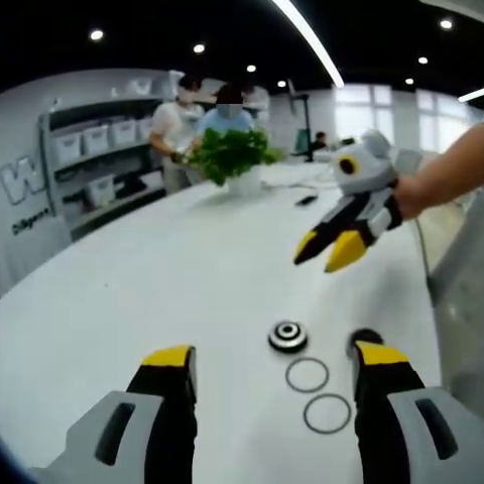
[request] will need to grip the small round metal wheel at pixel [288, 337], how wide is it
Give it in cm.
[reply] 4.2
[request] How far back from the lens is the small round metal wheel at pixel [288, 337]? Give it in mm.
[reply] 220
